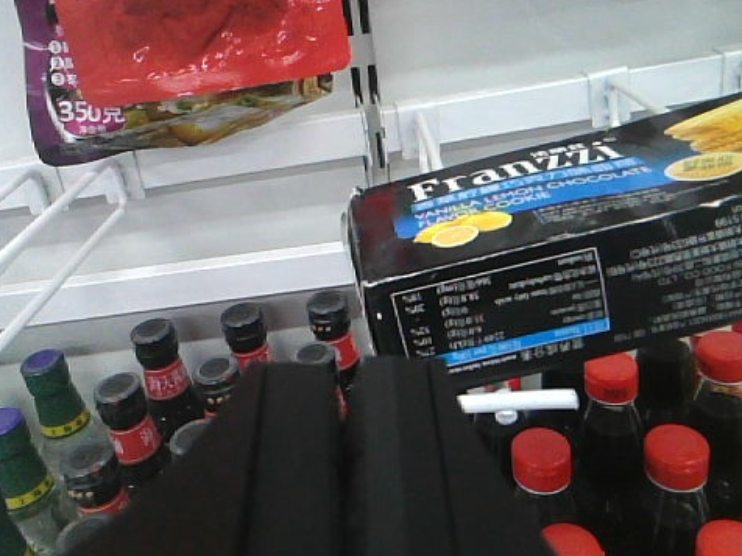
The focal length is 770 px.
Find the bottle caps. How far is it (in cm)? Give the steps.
Position in the image: (678, 458)
Edge pixels: (677, 424), (677, 491)
Span in the image = 491 - 424 = 67 px
Actual span ~ 3.3 cm
Depth = focal length * actual span / span in the image = 770 * 3.3 / 67 = 37.9 cm
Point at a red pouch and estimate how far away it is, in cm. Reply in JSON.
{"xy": [203, 24], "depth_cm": 40.1}
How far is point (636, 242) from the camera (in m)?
0.197
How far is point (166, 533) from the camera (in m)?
0.073
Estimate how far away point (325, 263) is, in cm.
54.9
